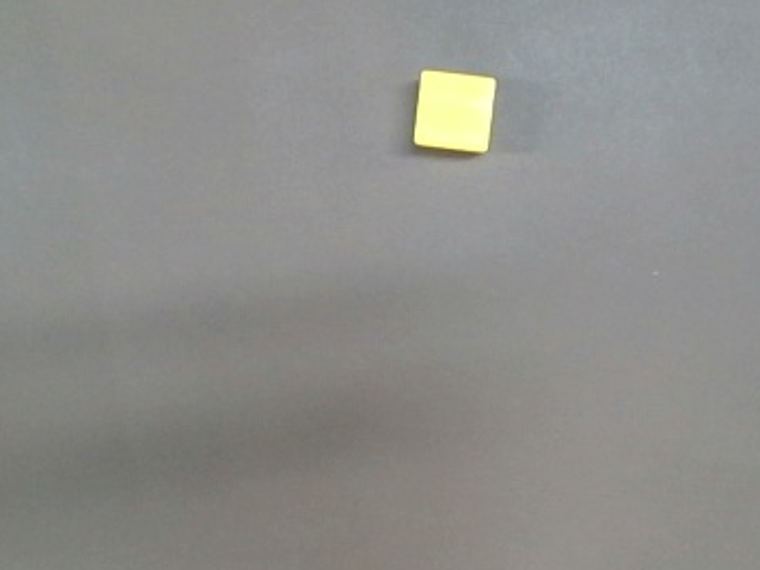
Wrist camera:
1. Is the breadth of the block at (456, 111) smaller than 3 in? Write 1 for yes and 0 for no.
1
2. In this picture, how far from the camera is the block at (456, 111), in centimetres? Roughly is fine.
56
